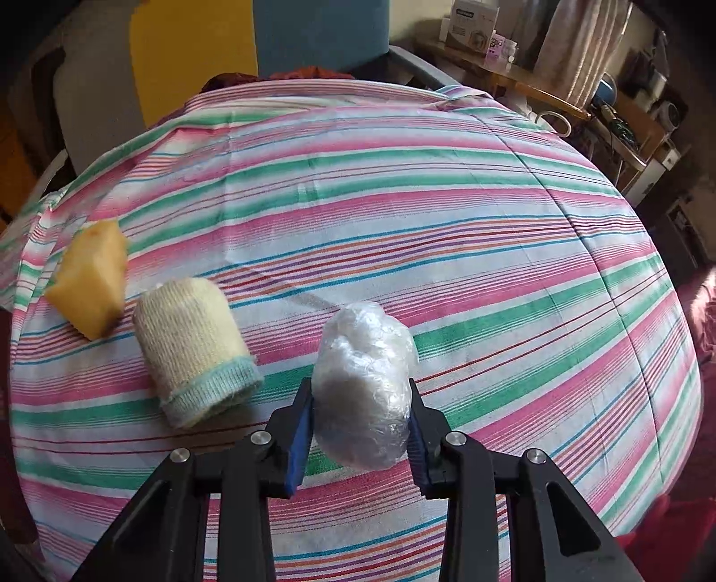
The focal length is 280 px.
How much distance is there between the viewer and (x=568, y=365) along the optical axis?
15.3 cm

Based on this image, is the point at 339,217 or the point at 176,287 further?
the point at 339,217

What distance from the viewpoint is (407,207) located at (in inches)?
8.00

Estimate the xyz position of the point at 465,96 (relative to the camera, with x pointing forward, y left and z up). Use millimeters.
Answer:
(361, -201, 402)

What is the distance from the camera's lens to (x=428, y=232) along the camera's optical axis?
193 millimetres

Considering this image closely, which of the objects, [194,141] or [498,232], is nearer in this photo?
[498,232]

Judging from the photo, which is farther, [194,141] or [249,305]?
[194,141]

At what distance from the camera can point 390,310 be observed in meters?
0.164

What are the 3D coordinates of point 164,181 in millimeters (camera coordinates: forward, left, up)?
(210, 200, 137)

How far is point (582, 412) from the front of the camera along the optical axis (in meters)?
0.137

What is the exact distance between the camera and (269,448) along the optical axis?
0.072m

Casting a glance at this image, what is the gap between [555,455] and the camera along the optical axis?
12.5cm

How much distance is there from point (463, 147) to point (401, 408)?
0.965ft

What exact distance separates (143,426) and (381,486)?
14.5cm

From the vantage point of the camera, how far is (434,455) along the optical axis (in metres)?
0.073

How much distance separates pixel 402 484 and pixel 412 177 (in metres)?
0.233

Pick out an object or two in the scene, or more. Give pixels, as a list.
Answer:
- yellow sponge (90, 286)
- cluttered shelf (537, 75)
